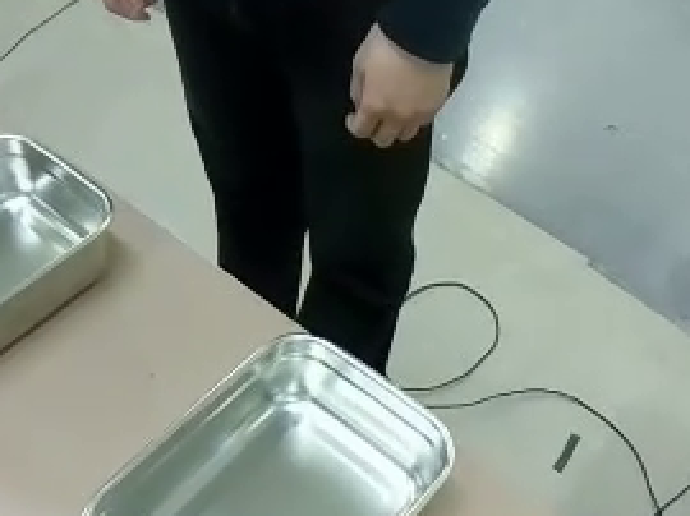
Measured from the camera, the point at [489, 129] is 215cm away.
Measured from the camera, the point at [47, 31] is 231cm away.
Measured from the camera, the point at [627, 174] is 210cm away.
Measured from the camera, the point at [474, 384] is 165cm away.
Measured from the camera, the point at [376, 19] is 81cm away.
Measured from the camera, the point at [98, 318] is 58cm away.
